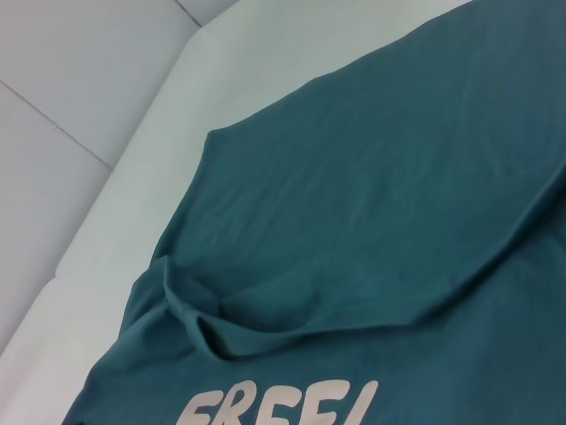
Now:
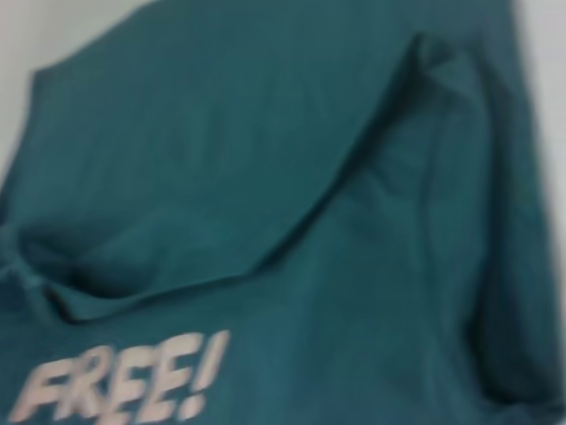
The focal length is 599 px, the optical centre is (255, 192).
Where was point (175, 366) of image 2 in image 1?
[321, 410]
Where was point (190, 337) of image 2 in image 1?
[340, 382]
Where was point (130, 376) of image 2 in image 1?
[275, 414]
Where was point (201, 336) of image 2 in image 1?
[351, 383]
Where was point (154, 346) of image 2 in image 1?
[302, 387]
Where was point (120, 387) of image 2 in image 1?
[265, 423]
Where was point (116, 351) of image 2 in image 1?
[263, 387]
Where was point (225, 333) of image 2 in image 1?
[375, 383]
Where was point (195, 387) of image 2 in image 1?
out of view
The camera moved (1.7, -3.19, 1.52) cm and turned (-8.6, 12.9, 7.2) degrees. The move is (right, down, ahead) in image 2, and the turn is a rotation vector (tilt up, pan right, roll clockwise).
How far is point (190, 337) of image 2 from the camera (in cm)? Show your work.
Match in image 1: (340, 382)
Lens distortion: small
Corrected for the turn = (340, 382) rotated by (8.6, -12.9, -7.2) degrees = (221, 282)
Disparity in y = 282 - 337 = -55 px
Pixels from centre = 282 - 192 = 90 px
Depth = (focal length × move down - pixels from centre × move ahead) / disparity = (599 × (-3.19) - 90 × 1.52) / (-55) = (-1910.81 - 136.8) / (-55) = -2047.61 / (-55) = 37.2 cm
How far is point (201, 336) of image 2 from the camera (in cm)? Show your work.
Match in image 1: (351, 383)
Lens distortion: small
Corrected for the turn = (351, 383) rotated by (8.6, -12.9, -7.2) degrees = (231, 281)
Disparity in y = 281 - 336 = -55 px
Pixels from centre = 281 - 192 = 89 px
Depth = (focal length × move down - pixels from centre × move ahead) / disparity = (599 × (-3.19) - 89 × 1.52) / (-55) = (-1910.81 - 135.28) / (-55) = -2046.09 / (-55) = 37.2 cm
